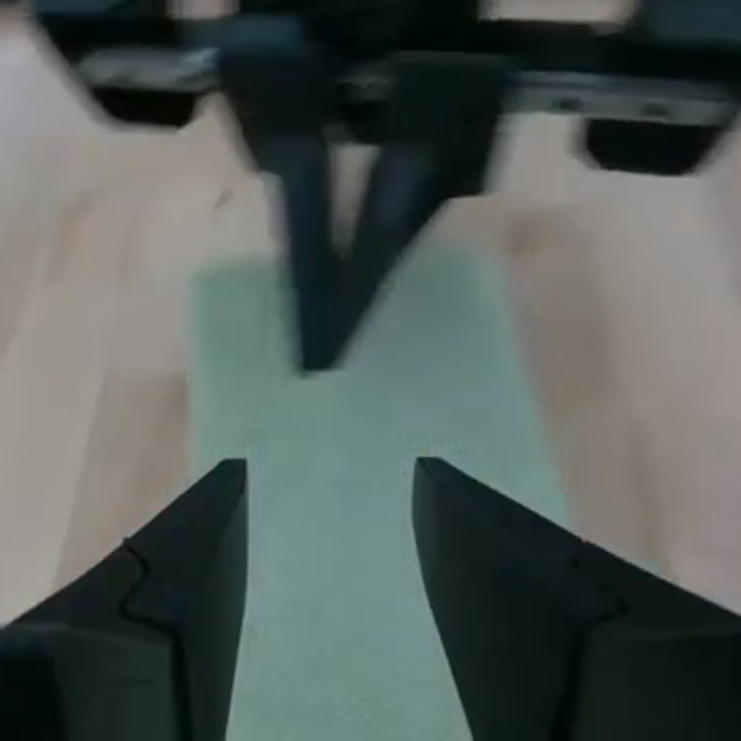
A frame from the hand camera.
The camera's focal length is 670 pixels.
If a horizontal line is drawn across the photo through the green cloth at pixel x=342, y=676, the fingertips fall above it.
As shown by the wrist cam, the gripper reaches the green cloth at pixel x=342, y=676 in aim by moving down.
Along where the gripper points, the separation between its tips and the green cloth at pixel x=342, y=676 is 5.5 cm.
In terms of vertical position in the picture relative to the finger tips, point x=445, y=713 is further down.
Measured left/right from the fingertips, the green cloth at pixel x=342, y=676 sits 1.0 cm right.
